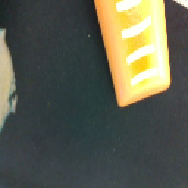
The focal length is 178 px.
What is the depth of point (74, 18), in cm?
14.2
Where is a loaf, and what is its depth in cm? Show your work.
Position in the image: (137, 46)
Edge pixels: (106, 53), (168, 48)
Size in pixels = sqrt((168 - 106)^2 + (53 - 48)^2) = 62 px
Physical size ≈ 4.5 cm
Distance from the camera = focal length * physical size / size in pixels = 178 * 4.5 / 62 = 12.9 cm
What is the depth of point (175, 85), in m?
0.163
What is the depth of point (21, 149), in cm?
18.6
